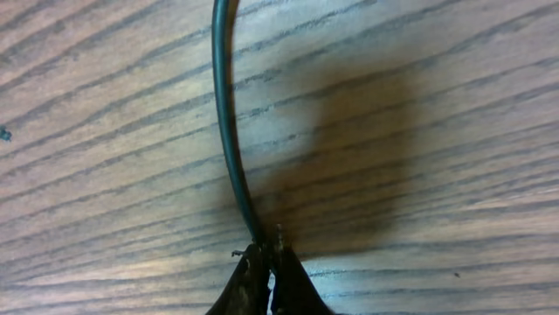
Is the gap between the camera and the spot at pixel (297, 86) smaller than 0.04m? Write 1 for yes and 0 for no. 0
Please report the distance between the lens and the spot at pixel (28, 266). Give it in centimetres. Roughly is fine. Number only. 12
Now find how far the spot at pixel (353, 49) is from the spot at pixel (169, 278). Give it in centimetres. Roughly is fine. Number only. 10
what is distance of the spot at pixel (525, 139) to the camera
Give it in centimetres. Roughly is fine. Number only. 8
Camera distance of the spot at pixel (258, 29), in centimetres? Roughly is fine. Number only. 8
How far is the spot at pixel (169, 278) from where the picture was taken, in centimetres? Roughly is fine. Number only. 11
